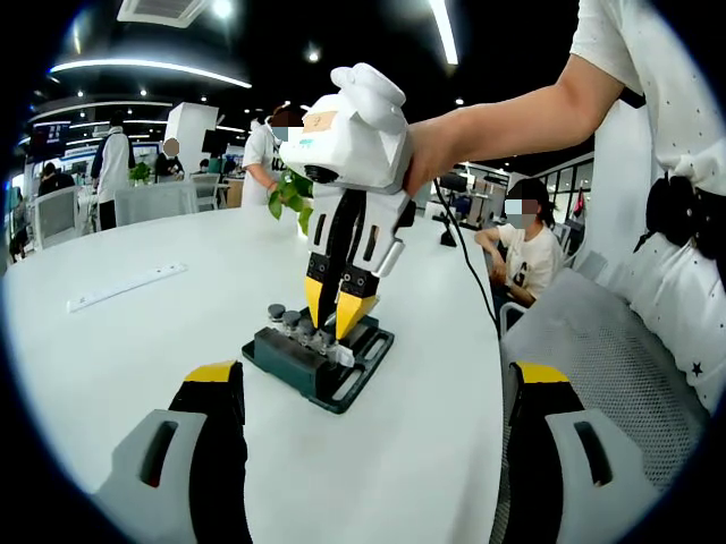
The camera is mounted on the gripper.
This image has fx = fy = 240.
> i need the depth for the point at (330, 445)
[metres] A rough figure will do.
Depth: 0.16 metres.
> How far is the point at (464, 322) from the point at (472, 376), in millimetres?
Looks like 146 millimetres.
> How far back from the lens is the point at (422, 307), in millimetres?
Roughly 438 millimetres.
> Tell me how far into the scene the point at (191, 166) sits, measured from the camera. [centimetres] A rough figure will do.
Depth: 404 centimetres.
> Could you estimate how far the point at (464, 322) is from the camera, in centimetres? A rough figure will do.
40 centimetres or so.
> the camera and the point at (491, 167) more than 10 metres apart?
No.
